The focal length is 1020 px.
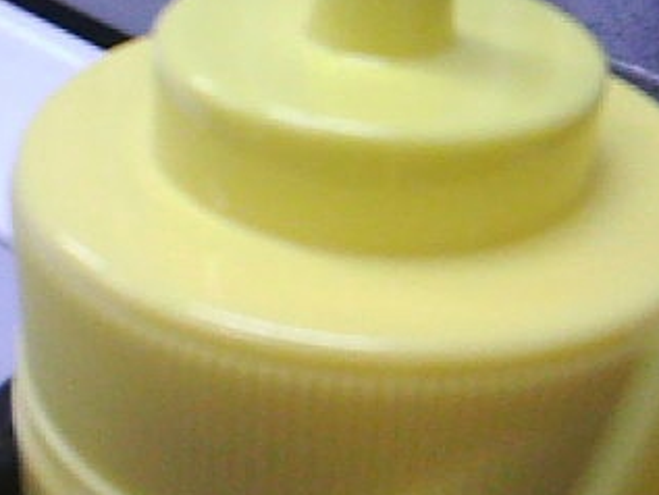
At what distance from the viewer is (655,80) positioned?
338 millimetres

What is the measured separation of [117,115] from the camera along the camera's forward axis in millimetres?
86

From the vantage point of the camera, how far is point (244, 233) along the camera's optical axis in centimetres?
7.3

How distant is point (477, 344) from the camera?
66mm

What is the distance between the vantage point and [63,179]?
0.259 ft

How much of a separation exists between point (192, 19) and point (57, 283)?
25 mm

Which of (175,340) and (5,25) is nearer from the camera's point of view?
(175,340)

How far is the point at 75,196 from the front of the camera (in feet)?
0.253

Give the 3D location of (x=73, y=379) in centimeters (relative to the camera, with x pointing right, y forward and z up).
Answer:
(-1.8, 7.5, -0.9)

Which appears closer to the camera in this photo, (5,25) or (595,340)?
(595,340)

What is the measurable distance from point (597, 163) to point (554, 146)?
0.012 m

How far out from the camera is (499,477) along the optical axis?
7.1cm

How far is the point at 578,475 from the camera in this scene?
0.074m

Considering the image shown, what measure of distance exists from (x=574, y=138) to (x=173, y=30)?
3.3 cm

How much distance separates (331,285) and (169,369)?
0.012m

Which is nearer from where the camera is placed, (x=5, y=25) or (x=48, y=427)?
(x=48, y=427)

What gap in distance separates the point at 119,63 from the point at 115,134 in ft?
0.041

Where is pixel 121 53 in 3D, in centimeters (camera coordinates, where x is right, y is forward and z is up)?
(-1.9, 9.4, 1.8)

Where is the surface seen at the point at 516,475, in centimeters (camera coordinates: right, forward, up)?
(1.3, 7.1, -1.5)

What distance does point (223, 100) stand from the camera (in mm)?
72
